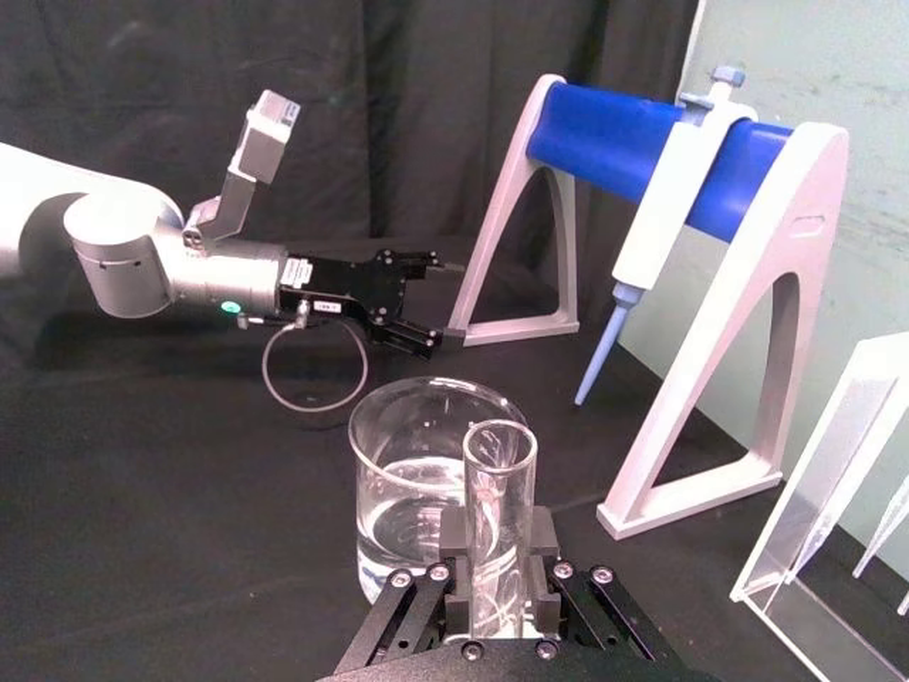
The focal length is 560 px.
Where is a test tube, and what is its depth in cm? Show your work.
Position in the image: (500, 446)
Edge pixels: (466, 528), (530, 528)
Apparent span = 530 − 466 = 64 px
Physical span ≈ 1.6 cm
Distance = focal length × physical span / apparent span = 560 × 1.6 / 64 = 14.0 cm
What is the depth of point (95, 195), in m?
0.415
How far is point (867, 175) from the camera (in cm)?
64.8
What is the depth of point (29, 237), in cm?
40.3
